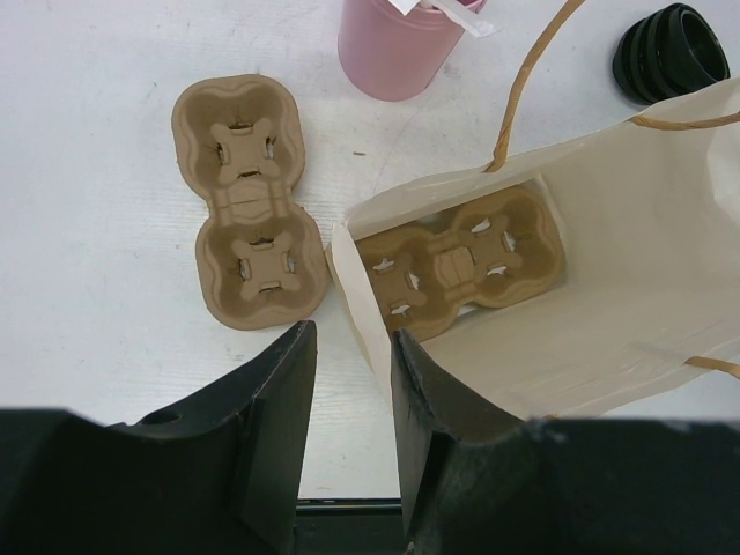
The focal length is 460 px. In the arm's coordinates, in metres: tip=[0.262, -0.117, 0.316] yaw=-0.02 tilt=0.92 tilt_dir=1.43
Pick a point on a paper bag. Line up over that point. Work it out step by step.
Paper bag: pixel (648, 266)
Going straight down, the gripper lands at: (320, 309)
Offset right in the image ≈ 0.226 m
Offset up in the image ≈ 0.034 m
Image right, in the arm's axes = (cos(yaw), sin(yaw)) = (cos(-0.02), sin(-0.02)) = (1.000, -0.020)
Image up, in the arm's axes = (-sin(yaw), cos(yaw)) = (0.020, 1.000)
Move = offset right · image right + offset up · image up = 0.226 · (1.000, -0.020) + 0.034 · (0.020, 1.000) = (0.227, 0.029) m
Goal = tip + move = (0.262, -0.117) + (0.227, 0.029) = (0.489, -0.088) m
Length of the move = √(0.227² + 0.029²) = 0.229 m
Lined up to begin with (within 0.02 m)? 0.229 ≥ 0.02, so no
